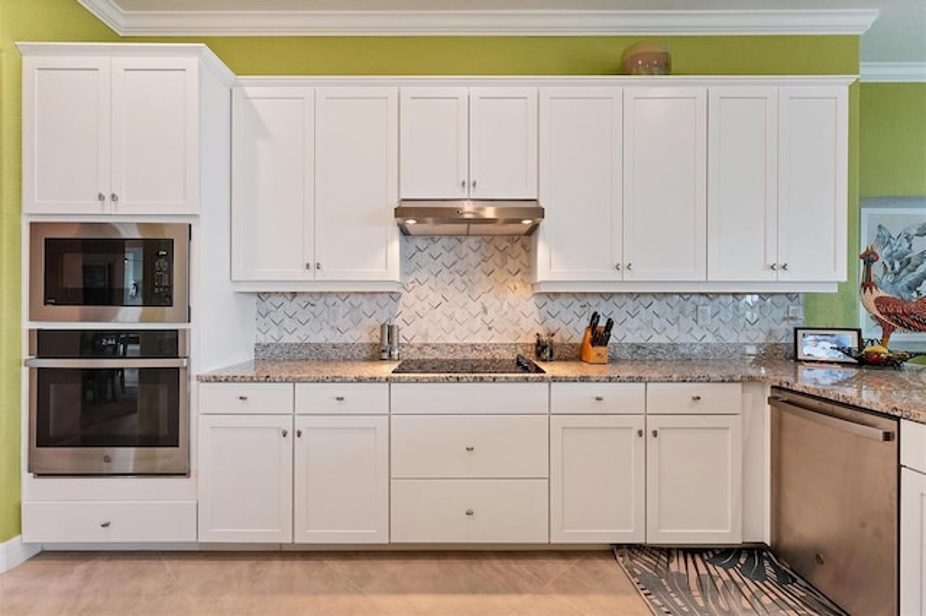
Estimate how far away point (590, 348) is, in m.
2.73
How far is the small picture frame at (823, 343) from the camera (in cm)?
277.1
